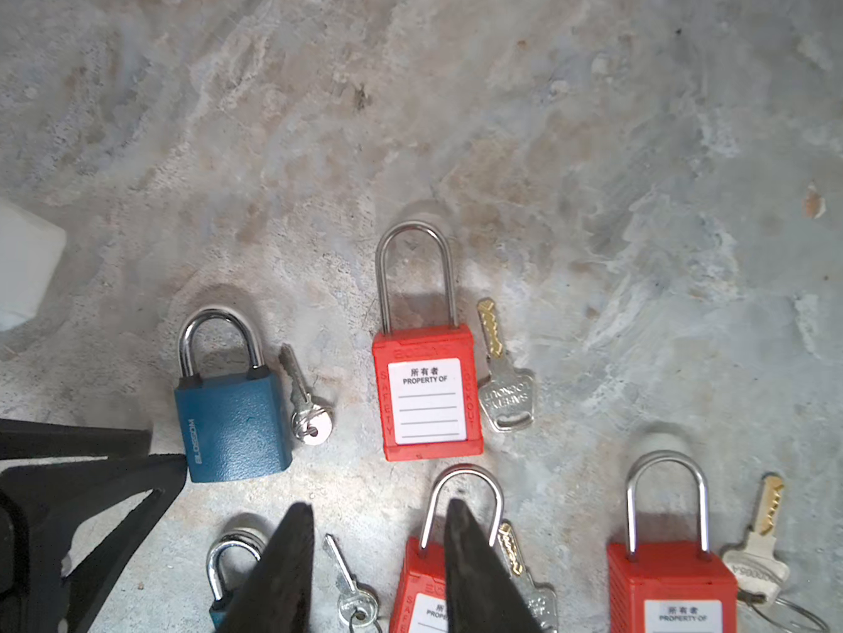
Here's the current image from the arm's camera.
1. Which has less clearance from the photo's top edge, the shackle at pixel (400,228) or the key at pixel (505,393)?
[A] the shackle
[B] the key
A
2. Reading this photo right to left, which comes first, the shackle or the blue padlock at pixel (228,408)?
[A] the blue padlock
[B] the shackle
B
3. To touch the shackle and then the big red padlock at pixel (673,587), should the gripper travel to the right or left?
[A] left
[B] right
B
4. Which way would you flick the key at pixel (505,393), left or right from the camera's view, to widen its gap to the blue padlock at pixel (228,408)?
[A] left
[B] right
B
5. Which side, right or left, should the arm veer to avoid clipping the big red padlock at pixel (673,587)?
[A] left
[B] right
A
